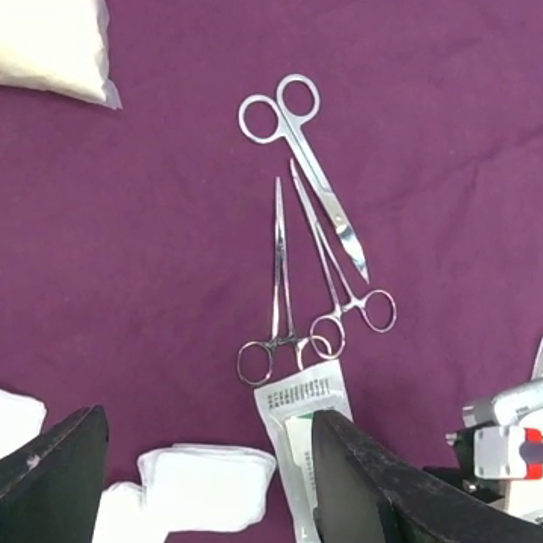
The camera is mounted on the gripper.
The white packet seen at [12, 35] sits 239 mm from the gripper's fingertips.
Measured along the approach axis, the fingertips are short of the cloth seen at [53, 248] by 174 mm.
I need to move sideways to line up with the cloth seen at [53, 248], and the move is 93 mm left.
